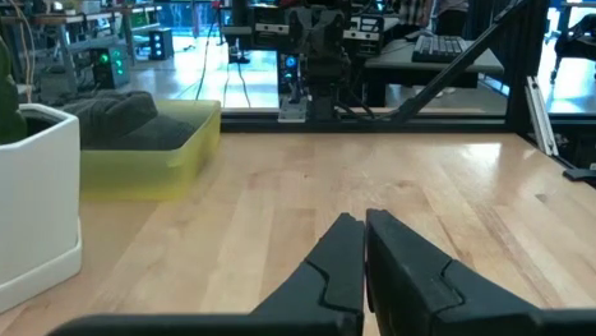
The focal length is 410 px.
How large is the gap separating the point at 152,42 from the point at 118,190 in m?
4.958

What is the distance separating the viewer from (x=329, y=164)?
620 millimetres

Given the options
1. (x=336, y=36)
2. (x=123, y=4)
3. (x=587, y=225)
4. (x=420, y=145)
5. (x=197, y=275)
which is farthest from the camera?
(x=123, y=4)

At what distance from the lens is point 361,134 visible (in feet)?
2.439

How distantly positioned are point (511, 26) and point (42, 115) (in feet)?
2.289

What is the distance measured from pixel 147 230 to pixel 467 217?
1.175 feet

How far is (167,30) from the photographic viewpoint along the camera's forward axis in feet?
16.150

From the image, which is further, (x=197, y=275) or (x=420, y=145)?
(x=420, y=145)

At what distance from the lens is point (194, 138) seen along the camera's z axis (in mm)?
532

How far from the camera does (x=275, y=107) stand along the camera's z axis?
86.0 centimetres

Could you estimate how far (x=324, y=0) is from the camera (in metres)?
0.575

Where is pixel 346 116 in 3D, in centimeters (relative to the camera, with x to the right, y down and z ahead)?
(9.6, -10.0, 80.1)

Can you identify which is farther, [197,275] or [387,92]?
[387,92]

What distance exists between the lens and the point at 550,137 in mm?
663

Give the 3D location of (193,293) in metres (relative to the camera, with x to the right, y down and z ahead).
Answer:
(-0.089, 0.107, 0.365)

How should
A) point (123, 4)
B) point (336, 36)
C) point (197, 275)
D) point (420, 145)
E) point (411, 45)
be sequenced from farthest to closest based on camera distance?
1. point (123, 4)
2. point (411, 45)
3. point (420, 145)
4. point (336, 36)
5. point (197, 275)

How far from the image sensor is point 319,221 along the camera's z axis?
0.469 metres

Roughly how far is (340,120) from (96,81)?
16.234 ft

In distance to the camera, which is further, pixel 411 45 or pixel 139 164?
pixel 411 45

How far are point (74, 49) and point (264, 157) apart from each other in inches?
196.45

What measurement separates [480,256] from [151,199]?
383 millimetres

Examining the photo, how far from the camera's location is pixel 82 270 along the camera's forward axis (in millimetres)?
399

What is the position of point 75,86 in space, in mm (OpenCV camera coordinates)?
(-2462, -913, 4678)
